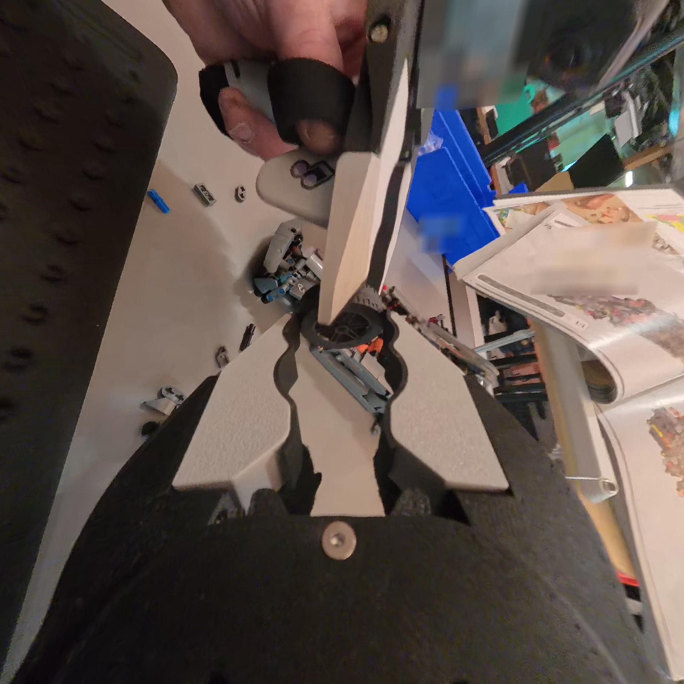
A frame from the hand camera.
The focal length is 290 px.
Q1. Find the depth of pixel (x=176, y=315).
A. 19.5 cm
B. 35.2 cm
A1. A. 19.5 cm

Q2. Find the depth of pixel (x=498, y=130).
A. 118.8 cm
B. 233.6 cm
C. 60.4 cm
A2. B. 233.6 cm

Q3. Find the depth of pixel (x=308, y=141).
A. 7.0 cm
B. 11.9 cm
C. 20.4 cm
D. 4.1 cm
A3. B. 11.9 cm

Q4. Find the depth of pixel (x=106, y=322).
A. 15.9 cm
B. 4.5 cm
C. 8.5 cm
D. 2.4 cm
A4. A. 15.9 cm

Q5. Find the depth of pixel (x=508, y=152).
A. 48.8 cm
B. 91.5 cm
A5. B. 91.5 cm

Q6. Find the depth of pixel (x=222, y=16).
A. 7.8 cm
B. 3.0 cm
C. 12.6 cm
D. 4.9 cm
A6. C. 12.6 cm

